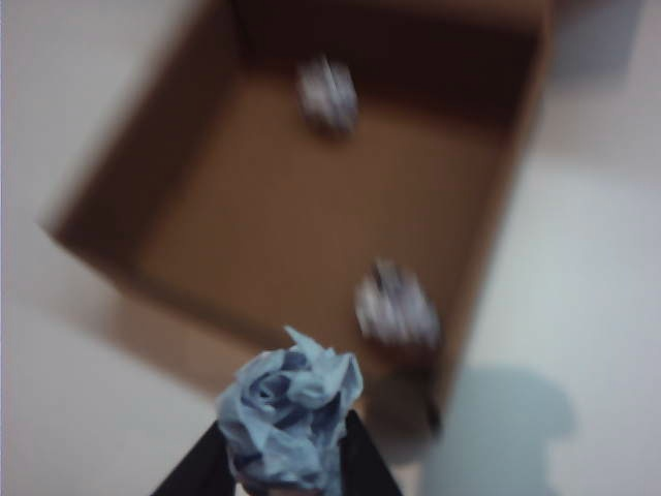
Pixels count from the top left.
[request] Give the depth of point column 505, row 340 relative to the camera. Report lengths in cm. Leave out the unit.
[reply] 23.9
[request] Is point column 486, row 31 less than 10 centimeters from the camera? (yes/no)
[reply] no
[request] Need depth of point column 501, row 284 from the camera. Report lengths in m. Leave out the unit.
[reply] 0.251
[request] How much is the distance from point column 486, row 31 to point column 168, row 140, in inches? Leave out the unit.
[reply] 7.7
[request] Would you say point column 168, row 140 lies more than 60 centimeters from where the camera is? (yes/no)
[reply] no
